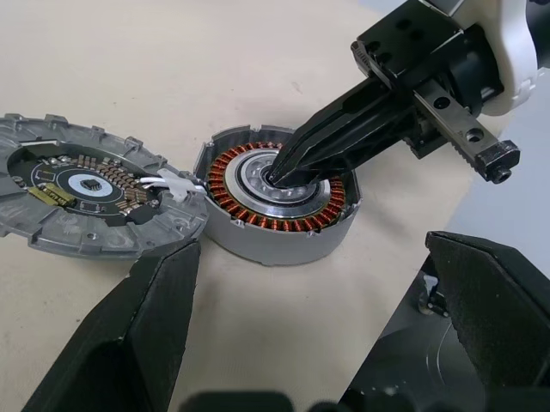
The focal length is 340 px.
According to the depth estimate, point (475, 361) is 0.08 metres from the camera.
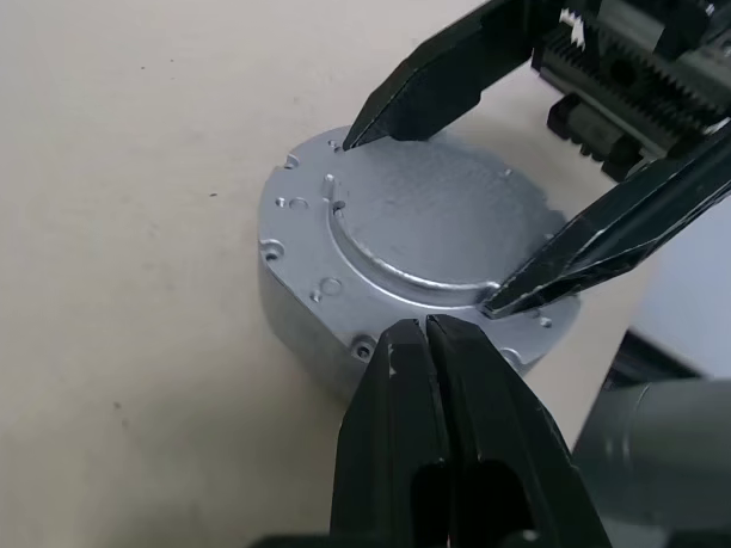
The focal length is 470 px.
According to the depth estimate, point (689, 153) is 0.10 metres from the camera.
